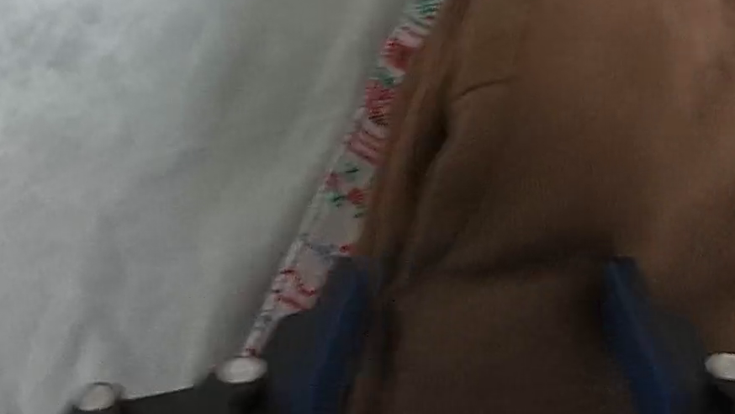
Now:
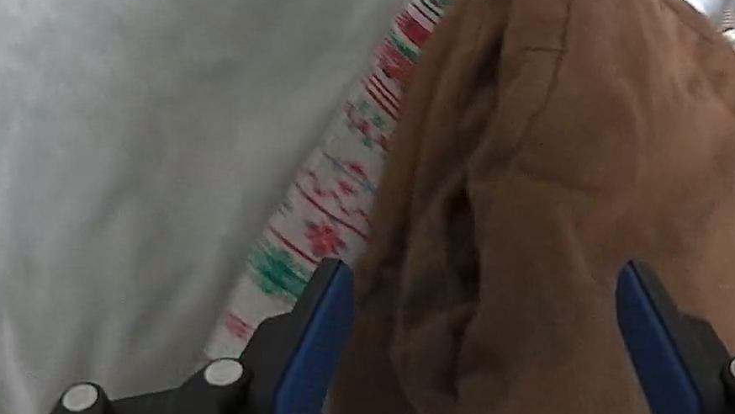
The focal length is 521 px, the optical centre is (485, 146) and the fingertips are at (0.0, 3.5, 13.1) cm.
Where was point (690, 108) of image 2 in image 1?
out of view
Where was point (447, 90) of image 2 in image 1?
[407, 142]
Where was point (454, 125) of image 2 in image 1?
[412, 188]
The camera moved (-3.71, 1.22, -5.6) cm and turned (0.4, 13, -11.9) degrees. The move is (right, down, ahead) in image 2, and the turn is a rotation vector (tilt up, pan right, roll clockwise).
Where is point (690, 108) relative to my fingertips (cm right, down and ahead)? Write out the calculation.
Match in image 1: out of view, so can't triangulate
Estimated depth ~ 23.9 cm
Right of the camera ~ 10.0 cm
Down from the camera ~ -1.9 cm
Offset = (right, down, depth) - fingertips = (10.0, -1.9, 23.9) - (0.0, 3.5, 13.1) = (10.0, -5.4, 10.8) cm
Would the fingertips close on that exact spot? no
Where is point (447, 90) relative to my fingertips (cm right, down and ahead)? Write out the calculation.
Match in image 1: (407, 142)
Lens distortion: small
With the camera's turn undone = (407, 142) rotated by (-0.4, -13, 11.9) degrees = (283, 116)
Parallax in x = 283 - 447 = -164 px
Pixels from centre = 283 - 485 = -202 px
Depth = (focal length * move right - pixels from centre * move ahead) / parallax = (521 * (-3.71) - (-202) * (-5.6)) / (-164) = (-1932.91 - 1131.2) / (-164) = -3064.11 / (-164) = 18.7 cm
Right of the camera = (x - centre x) * depth / focal length = (447 - 485) * 18.7 / 521 = -1.4 cm
Down from the camera = (y - centre y) * depth / focal length = (90 - 146) * 18.7 / 521 = -2.0 cm
Offset = (right, down, depth) - fingertips = (-1.4, -2.0, 18.7) - (0.0, 3.5, 13.1) = (-1.4, -5.5, 5.6) cm
Would the fingertips close on that exact spot? no
